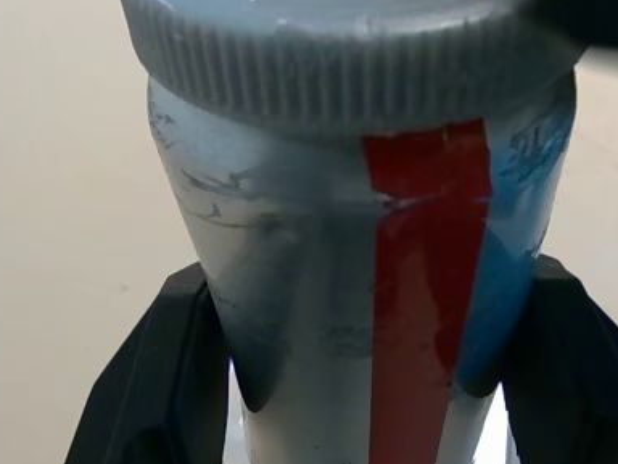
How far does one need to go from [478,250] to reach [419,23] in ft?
0.096

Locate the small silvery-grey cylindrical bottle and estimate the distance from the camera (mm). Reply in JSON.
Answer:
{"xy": [361, 326], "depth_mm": 79}

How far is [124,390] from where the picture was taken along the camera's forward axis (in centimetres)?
8.5

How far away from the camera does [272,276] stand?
0.076 m

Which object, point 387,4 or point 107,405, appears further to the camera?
point 107,405

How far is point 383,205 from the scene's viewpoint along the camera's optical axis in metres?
0.066

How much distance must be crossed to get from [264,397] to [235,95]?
0.054 meters

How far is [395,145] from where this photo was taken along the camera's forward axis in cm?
6.2

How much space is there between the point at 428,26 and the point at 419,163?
0.046 ft

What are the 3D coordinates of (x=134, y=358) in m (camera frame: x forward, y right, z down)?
(0.091, -0.025, 0.018)

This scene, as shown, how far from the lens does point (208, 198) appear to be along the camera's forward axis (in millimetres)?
73

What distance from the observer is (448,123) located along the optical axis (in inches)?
2.43

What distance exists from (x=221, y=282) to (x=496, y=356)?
0.044 meters

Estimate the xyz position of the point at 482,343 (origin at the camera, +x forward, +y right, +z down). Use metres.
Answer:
(0.089, 0.025, 0.016)

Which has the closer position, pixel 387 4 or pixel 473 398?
pixel 387 4

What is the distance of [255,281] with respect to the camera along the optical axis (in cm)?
7.9

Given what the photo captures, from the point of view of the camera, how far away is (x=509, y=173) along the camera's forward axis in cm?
6.8

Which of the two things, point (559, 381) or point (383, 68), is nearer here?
point (383, 68)
